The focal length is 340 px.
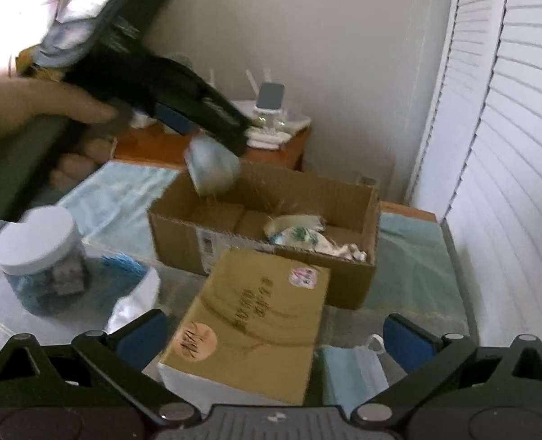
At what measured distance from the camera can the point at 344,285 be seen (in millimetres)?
298

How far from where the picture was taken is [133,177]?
515 millimetres

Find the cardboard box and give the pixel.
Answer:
(269, 238)

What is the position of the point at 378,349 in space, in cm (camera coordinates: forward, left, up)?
(27.2, -9.5, -11.4)

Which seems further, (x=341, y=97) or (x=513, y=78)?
(x=341, y=97)

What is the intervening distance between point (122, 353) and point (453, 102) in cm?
76.9

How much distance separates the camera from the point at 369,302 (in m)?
0.323

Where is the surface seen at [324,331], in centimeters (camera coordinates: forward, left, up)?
(29.3, -4.9, -10.2)

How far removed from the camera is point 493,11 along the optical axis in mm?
332

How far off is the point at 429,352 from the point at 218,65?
3.366 feet

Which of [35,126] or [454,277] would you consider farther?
[454,277]

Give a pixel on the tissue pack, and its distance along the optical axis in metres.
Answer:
(250, 320), 0.226 metres

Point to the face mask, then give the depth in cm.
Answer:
(354,371), 22.2 cm

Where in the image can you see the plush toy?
(212, 168)

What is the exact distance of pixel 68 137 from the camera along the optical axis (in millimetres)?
164

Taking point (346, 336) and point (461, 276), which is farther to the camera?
point (461, 276)

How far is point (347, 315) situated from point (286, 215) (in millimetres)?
153

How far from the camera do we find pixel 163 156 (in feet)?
2.350

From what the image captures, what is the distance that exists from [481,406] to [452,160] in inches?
26.03

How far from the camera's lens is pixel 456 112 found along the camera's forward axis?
60.8cm

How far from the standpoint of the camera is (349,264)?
283 millimetres
